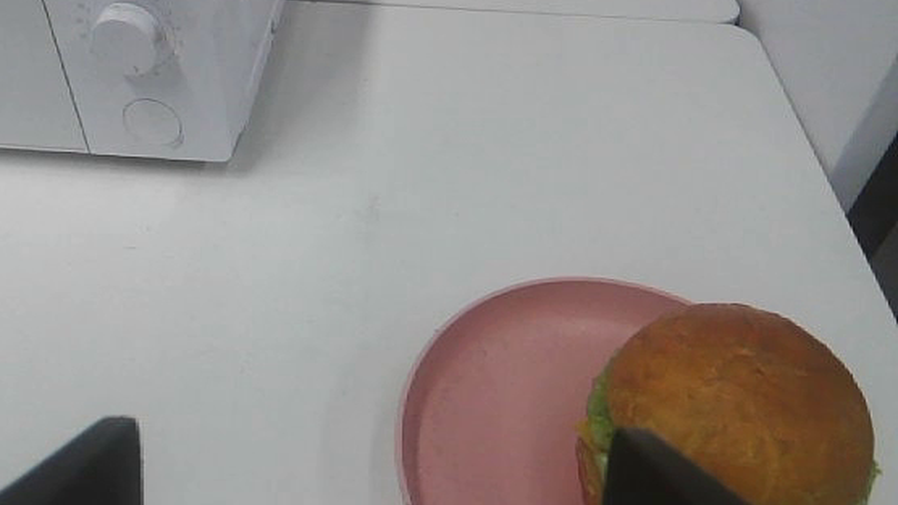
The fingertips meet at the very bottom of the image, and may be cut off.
Q1. What's the approach-axis offset to the round pink plate @ <486, 428> from the fingertips? Answer in m.
A1. 0.249 m

Q2. What's the approach-axis offset to the burger @ <737, 404> from the fingertips? Answer in m.
A2. 0.166 m

Q3. Operator question: is the round pink plate @ <486, 428> to the gripper's left in this view?
A3. Nope

Q4. What direction, left or right, puts the gripper in line with the burger @ <737, 404>?
A4. Right

